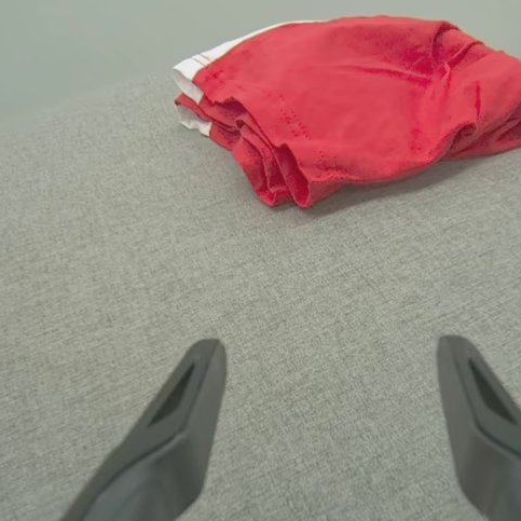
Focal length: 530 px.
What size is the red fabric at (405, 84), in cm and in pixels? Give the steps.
Physical size ≈ 16.6 cm
Edges: (213, 138), (509, 55)
Size in the image = √((509 - 213)² + (138 - 55)²) = 307 px
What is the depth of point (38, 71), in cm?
67.2
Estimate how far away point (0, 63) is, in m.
0.649
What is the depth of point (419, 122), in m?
0.268
